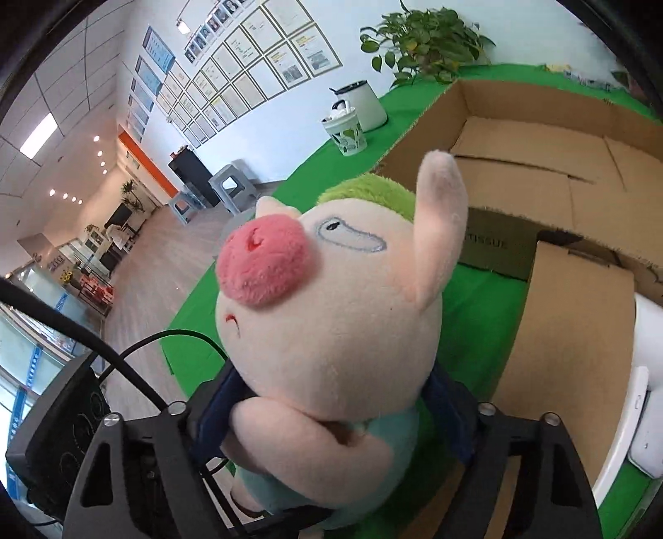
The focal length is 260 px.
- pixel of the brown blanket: no brown blanket in this image
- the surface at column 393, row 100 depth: 0.59 m
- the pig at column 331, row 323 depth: 0.07 m
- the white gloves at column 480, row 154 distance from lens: white gloves not found
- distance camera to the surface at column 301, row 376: 0.07 m
